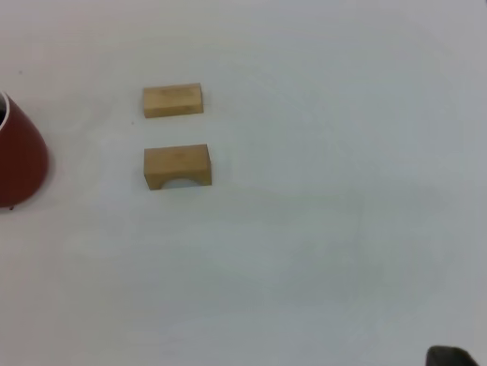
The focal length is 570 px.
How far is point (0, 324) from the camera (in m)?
0.519
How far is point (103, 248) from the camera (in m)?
0.557
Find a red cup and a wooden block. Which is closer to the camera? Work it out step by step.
Red cup: at (13, 155), depth ≈ 53.8 cm
Wooden block: at (182, 99), depth ≈ 63.4 cm
Comparison: 53.8 < 63.4
Answer: red cup
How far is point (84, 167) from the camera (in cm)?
60.3
